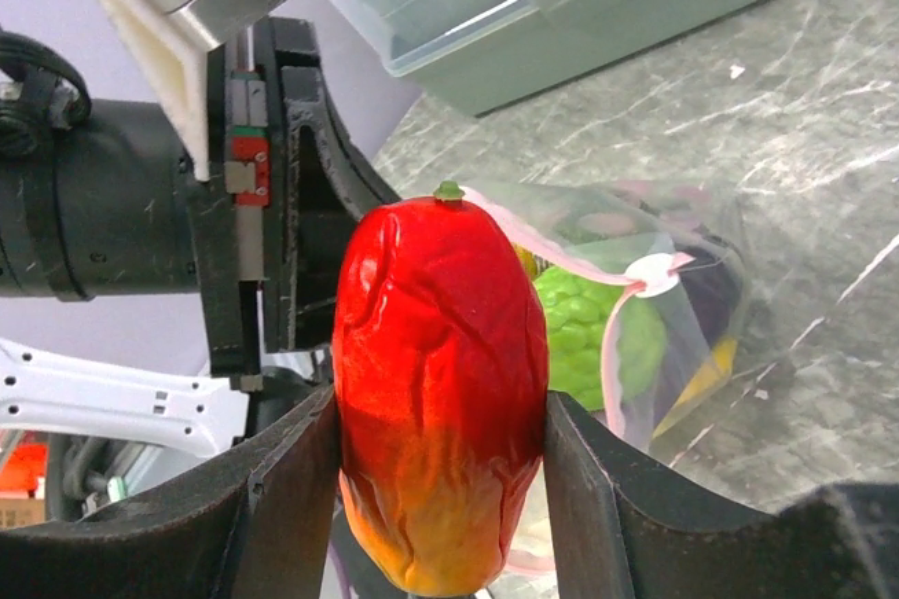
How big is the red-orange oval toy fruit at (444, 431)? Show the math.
Real size ≈ 9.1 cm
Opposite edges: (430, 198), (455, 595)
Apparent size = √((455 - 430)² + (595 - 198)²) = 398 px
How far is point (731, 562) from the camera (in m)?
0.05
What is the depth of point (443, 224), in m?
0.12
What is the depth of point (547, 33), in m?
0.49
